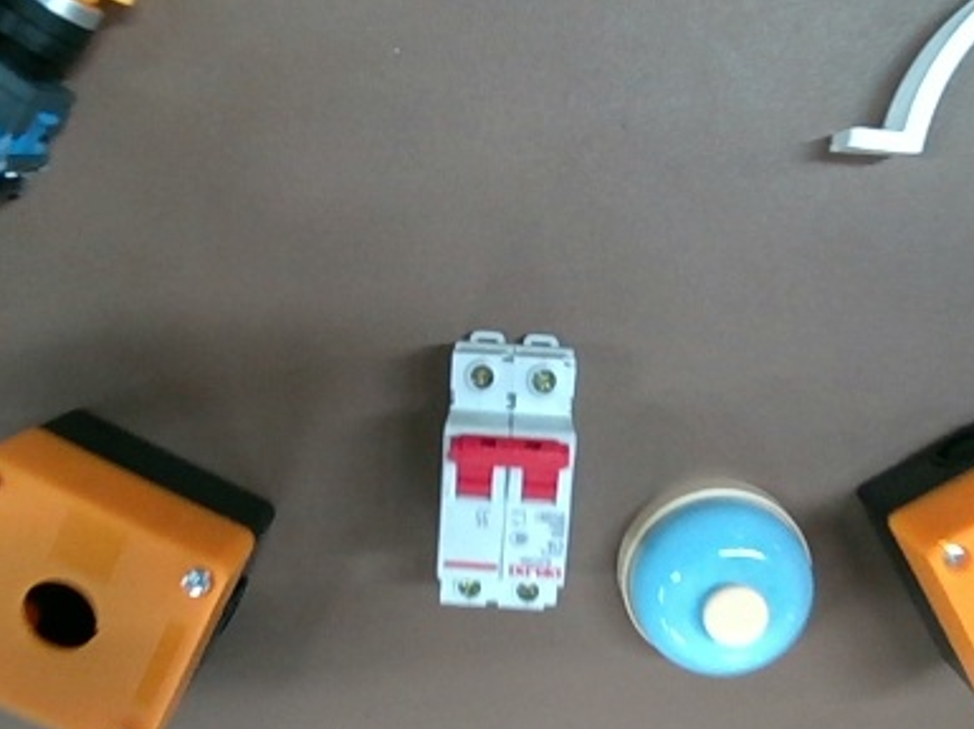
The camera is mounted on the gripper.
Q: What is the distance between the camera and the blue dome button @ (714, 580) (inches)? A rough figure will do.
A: 12 inches.
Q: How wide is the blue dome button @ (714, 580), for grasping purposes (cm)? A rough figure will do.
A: 6 centimeters.
